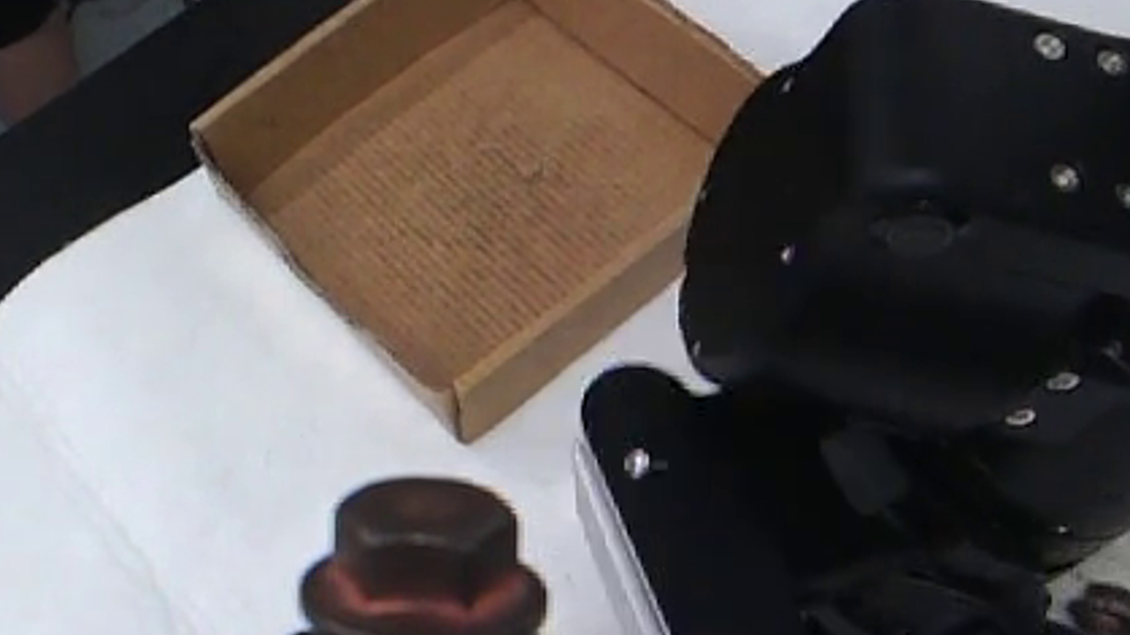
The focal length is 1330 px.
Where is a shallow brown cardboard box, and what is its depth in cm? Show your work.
Pixel: (474, 158)
Edge pixels: (323, 292), (669, 7)
Apparent size = √((669 - 323)² + (292 - 7)²) = 448 px
True size ≈ 16.1 cm
Distance from the camera = focal length · true size / apparent size = 1330 · 16.1 / 448 = 47.8 cm
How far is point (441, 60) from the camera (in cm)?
53.2
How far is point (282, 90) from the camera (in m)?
0.50
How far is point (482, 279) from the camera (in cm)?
47.8
